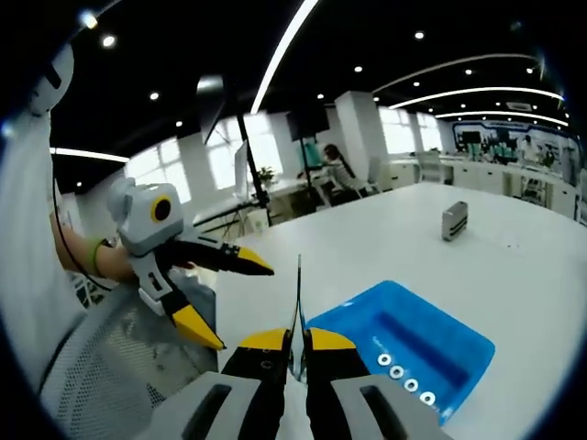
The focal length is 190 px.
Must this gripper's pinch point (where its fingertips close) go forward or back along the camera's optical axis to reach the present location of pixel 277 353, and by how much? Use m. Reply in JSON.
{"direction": "back", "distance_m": 0.055}

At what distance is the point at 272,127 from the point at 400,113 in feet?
11.791

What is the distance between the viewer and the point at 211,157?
364.1 centimetres

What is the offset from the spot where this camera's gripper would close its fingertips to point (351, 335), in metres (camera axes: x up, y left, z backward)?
(-0.060, -0.063, -0.078)

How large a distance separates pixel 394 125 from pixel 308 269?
5457 millimetres

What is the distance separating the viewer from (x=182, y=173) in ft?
11.574

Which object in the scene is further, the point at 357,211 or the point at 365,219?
the point at 357,211

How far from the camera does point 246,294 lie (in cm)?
34.9

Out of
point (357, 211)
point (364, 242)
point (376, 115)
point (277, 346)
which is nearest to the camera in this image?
point (277, 346)

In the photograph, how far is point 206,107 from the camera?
0.680 meters

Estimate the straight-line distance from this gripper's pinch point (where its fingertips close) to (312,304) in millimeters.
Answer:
171

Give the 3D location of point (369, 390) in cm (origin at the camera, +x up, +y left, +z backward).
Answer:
(-5.4, -2.5, -4.7)

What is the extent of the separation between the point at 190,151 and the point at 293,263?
4228 mm

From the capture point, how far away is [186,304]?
0.465ft

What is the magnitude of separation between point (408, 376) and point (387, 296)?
104 millimetres

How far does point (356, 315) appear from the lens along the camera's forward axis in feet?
0.677

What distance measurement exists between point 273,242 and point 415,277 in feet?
1.334

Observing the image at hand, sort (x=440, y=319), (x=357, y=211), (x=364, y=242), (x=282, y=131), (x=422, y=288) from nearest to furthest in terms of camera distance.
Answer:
1. (x=440, y=319)
2. (x=422, y=288)
3. (x=364, y=242)
4. (x=357, y=211)
5. (x=282, y=131)

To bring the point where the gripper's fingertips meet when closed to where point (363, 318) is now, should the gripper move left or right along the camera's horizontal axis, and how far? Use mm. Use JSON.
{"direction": "right", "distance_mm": 78}

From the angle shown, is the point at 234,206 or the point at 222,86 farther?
the point at 234,206

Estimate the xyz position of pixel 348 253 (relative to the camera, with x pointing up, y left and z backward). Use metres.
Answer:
(-0.042, -0.116, -0.414)

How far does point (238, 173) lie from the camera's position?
89.0cm

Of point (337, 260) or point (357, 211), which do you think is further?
point (357, 211)

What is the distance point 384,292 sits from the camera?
0.213 meters

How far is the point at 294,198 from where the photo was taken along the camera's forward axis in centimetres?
289.5

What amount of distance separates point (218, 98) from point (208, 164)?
3.658 metres

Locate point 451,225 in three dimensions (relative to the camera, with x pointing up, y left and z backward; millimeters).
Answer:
(20, -336, -319)
